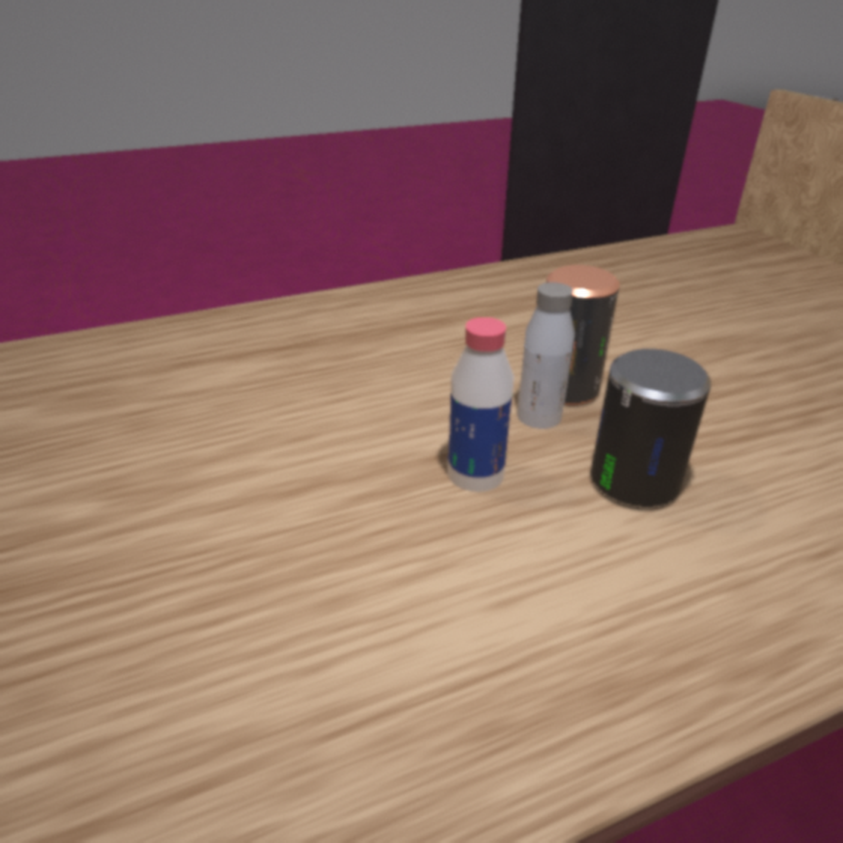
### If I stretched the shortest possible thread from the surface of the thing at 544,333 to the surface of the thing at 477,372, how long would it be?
about 64 mm

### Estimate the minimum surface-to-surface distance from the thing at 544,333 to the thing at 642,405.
about 60 mm

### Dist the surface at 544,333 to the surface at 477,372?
about 109 mm

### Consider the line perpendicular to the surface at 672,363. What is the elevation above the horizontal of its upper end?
about 90 deg

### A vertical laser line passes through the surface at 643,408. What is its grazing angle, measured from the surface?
about 0 deg

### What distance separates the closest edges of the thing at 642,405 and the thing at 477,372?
about 72 mm

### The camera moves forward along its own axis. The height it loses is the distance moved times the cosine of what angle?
about 55 deg

